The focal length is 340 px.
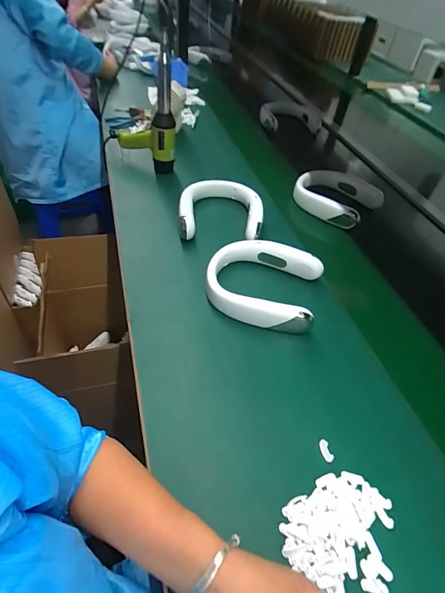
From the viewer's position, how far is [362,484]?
17.13 inches

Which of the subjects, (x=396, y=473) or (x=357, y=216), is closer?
(x=396, y=473)

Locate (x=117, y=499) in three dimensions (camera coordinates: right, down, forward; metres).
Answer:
(-0.100, 0.193, 0.324)

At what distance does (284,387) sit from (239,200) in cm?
46.7

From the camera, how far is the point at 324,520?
0.404 m

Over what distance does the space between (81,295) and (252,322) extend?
70.5cm

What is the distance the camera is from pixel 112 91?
3.223ft

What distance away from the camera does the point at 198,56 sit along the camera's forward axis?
3.837ft

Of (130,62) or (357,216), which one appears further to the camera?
(130,62)

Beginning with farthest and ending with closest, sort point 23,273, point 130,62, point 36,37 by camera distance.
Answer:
point 23,273 → point 130,62 → point 36,37

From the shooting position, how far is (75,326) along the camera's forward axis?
1.163 metres

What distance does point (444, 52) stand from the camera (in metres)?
1.301

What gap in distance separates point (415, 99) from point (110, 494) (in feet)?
5.025

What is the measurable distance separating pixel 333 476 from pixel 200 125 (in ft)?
3.136

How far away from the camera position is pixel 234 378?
21.13 inches

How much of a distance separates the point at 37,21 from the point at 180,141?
0.408 meters

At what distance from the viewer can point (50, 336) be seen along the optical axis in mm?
1168

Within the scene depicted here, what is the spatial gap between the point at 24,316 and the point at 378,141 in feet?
5.673

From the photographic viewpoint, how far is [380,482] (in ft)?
1.438

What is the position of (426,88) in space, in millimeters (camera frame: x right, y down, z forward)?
(787, -802, 1315)

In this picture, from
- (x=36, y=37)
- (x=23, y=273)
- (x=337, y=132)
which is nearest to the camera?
(x=36, y=37)

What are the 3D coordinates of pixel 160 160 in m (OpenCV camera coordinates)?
(-0.148, -0.324, 0.812)

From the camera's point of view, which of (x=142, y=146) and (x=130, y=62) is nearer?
(x=142, y=146)
